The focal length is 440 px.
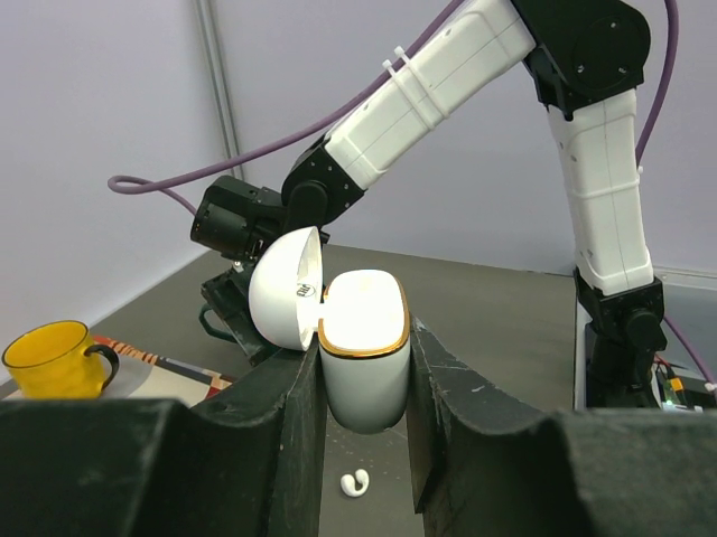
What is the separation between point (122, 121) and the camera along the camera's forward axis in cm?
72.9

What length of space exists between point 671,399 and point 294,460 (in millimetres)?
575

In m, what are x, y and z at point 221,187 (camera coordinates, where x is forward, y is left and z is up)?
(0.405, 0.133, 0.076)

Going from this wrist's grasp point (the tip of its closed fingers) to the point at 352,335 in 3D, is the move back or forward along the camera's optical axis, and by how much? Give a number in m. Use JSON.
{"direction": "back", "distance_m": 0.035}

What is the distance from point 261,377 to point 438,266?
72.7cm

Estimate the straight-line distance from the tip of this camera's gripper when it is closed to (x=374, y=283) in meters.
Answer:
0.022

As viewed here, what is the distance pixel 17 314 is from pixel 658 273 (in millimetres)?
992

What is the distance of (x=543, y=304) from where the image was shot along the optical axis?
0.677 meters

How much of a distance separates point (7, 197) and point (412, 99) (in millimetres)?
579

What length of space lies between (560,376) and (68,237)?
738 mm

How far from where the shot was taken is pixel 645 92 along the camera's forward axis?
63.4cm

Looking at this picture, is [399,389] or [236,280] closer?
[399,389]

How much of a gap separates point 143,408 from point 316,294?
0.312 ft

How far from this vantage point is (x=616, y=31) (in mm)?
312

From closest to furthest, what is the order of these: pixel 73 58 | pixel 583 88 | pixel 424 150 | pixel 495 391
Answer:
pixel 495 391, pixel 583 88, pixel 73 58, pixel 424 150

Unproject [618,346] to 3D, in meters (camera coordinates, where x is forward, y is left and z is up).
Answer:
(0.472, -0.277, -0.084)

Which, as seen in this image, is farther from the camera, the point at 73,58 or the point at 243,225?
the point at 73,58

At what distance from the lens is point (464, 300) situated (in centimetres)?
70.3

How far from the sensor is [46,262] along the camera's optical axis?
648 millimetres

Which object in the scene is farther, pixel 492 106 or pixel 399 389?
pixel 492 106

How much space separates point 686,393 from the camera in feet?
1.668

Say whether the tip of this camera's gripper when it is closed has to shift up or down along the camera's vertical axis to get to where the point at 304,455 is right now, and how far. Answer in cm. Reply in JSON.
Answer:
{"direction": "down", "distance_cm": 1.8}

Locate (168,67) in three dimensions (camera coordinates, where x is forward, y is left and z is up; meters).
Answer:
(0.797, 0.360, 0.371)

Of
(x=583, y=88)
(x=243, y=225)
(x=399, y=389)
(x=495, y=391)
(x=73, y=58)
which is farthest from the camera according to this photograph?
(x=73, y=58)

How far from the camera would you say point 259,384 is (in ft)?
0.289

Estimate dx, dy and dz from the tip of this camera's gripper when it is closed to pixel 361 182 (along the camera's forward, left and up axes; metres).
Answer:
(0.233, 0.004, 0.094)

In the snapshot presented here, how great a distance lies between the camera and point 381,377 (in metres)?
0.112
